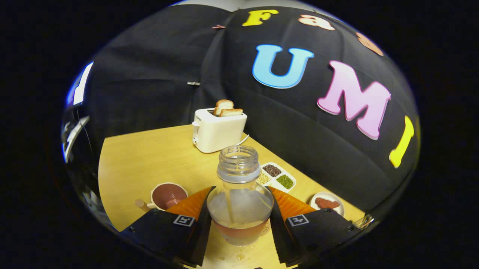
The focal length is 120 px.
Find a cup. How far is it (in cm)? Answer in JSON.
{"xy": [168, 195], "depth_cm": 20.5}
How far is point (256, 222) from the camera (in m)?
0.082
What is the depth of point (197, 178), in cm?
34.3
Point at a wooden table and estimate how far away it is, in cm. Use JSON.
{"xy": [142, 164], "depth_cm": 30.4}
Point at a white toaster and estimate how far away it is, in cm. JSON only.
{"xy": [217, 132], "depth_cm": 42.9}
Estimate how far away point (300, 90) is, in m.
0.473
